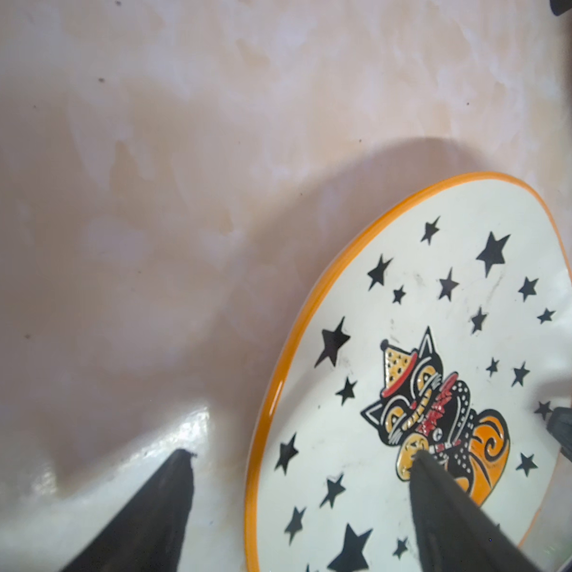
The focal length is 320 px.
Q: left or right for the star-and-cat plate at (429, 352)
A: right
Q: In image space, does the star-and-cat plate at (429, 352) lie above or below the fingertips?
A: above
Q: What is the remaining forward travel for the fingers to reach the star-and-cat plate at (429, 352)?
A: 2.4 in
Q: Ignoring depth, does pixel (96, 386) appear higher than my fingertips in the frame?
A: yes
